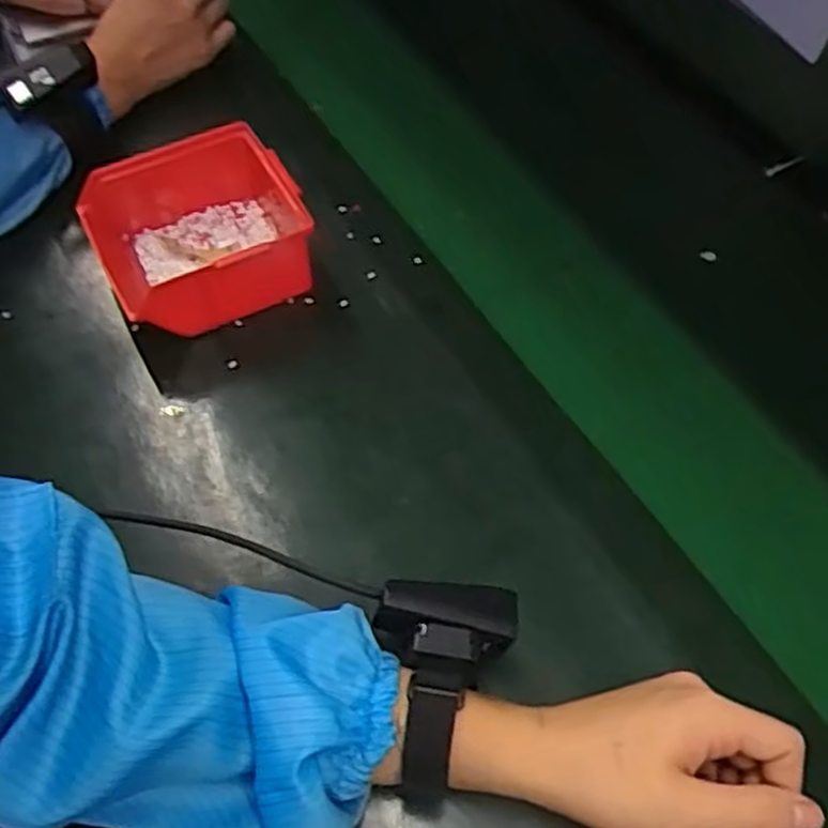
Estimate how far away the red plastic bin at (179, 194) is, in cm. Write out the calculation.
Opposite edges: (101, 267), (300, 190)
Real size ≈ 15.2 cm
Size in the image = sqrt((300 - 101)^2 + (267 - 190)^2) = 213 px
Focal length ≈ 850 px
Distance from the camera = focal length * real size / size in the image = 850 * 15.2 / 213 = 60.7 cm
